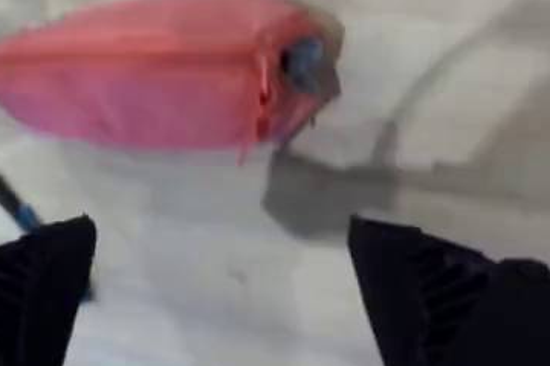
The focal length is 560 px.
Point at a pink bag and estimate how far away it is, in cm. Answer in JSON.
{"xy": [155, 73], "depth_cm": 27.9}
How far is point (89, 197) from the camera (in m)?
0.41
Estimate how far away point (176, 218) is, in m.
0.39
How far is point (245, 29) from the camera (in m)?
0.27
